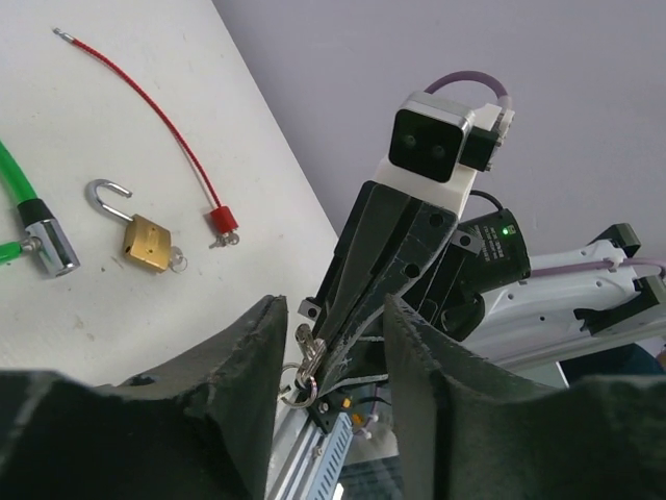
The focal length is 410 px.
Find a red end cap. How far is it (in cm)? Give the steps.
Location: (223, 219)
Endpoints: (218, 208), (229, 232)
Size in pixels = √((229 - 218)² + (232 - 208)²) = 26 px
Actual size ≈ 3.1 cm
Depth = focal length × actual size / size in pixels = 410 × 3.1 / 26 = 48.9 cm
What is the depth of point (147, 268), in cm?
38.4
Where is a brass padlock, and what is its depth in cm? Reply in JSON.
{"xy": [147, 245], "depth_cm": 37.4}
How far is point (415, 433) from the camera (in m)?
0.08
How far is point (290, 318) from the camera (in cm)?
56.2
